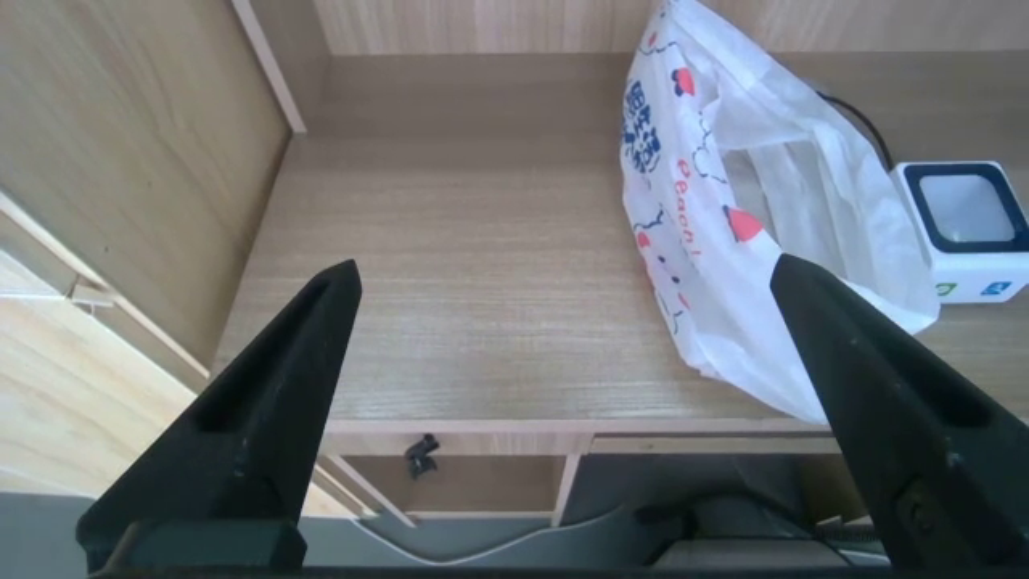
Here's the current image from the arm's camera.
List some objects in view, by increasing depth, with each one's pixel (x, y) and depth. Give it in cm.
1. small black plastic part: [420, 462], 45.4 cm
2. white plastic bag: [732, 163], 53.2 cm

